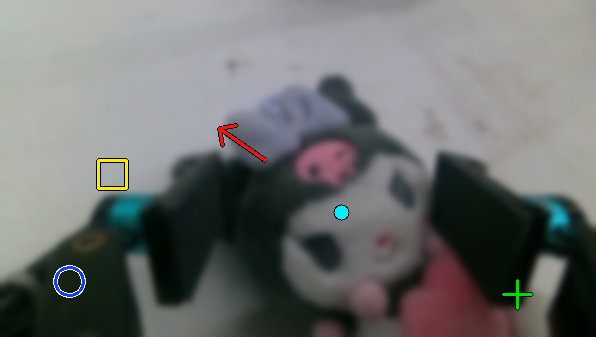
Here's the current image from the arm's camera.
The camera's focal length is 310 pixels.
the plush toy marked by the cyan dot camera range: 8.7 cm.
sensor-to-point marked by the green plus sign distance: 7.1 cm.
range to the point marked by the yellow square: 13.1 cm.
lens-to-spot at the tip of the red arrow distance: 14.9 cm.
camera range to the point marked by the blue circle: 5.1 cm.
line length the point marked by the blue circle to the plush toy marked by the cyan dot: 6.2 cm.
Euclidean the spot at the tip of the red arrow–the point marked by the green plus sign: 12.8 cm.
